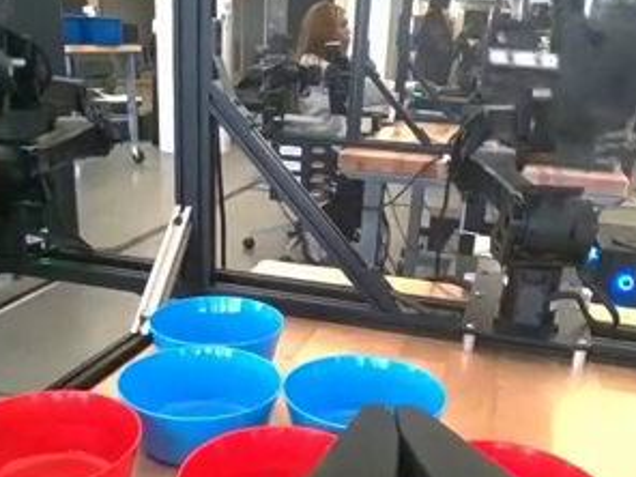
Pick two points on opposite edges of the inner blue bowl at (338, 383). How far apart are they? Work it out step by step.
Actual size ≈ 9.6 cm
Edge pixels: (288, 401), (435, 378)
Size in the image = sqrt((435 - 288)^2 + (401 - 378)^2) = 149 px
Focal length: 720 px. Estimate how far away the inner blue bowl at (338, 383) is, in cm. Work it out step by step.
Depth = focal length * actual size / size in the image = 720 * 9.6 / 149 = 46.4 cm
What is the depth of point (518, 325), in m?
0.604
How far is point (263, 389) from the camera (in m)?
0.480
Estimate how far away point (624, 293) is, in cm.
200.4
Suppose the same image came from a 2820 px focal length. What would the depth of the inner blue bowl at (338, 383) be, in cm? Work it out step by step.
Depth = focal length * actual size / size in the image = 2820 * 9.6 / 149 = 181.7 cm
